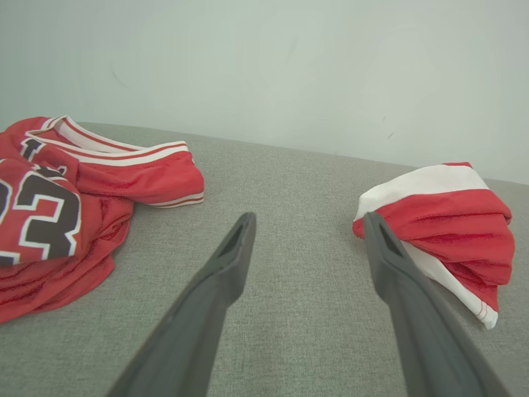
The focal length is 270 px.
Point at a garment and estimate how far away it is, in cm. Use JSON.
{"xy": [439, 222], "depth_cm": 24.3}
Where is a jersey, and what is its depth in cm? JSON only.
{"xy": [35, 211], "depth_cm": 15.7}
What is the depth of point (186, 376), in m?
0.056
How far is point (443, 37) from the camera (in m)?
0.523
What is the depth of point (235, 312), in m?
0.194
